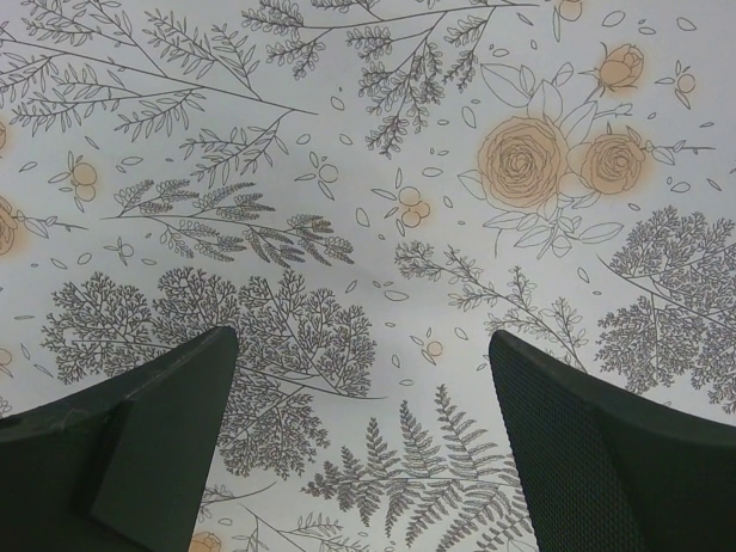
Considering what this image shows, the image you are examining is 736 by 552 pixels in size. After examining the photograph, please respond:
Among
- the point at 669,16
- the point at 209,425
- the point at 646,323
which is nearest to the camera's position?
the point at 209,425

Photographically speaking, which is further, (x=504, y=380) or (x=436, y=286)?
(x=436, y=286)

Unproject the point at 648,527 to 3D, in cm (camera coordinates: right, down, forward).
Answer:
(4.0, 3.6, 6.6)

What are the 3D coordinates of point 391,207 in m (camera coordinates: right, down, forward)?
(0.010, -0.030, 0.208)

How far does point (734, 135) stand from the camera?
20.6 cm

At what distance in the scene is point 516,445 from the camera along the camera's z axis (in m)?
0.124

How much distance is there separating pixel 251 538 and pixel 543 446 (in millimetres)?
194

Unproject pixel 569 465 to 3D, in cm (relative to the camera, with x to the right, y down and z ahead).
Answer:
(3.9, 3.7, 9.1)

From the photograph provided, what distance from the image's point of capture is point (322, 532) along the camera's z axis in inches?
9.41

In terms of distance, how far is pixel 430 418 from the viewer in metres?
0.228

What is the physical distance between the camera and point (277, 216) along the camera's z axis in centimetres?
20.7

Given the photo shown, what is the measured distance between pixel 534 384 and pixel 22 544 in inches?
3.90

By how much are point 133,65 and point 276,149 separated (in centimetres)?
6.8

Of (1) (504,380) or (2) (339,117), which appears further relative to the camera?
(2) (339,117)

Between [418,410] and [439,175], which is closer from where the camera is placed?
[439,175]

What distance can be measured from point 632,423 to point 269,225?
16.5cm

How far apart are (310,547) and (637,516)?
0.215 metres

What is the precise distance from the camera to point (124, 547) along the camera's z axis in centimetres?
8.3

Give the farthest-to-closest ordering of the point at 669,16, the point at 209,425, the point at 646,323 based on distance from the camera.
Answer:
1. the point at 646,323
2. the point at 669,16
3. the point at 209,425

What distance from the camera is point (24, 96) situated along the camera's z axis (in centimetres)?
19.5

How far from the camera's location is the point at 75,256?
208 millimetres

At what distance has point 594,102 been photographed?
20.1 centimetres

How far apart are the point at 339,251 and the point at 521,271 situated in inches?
3.29
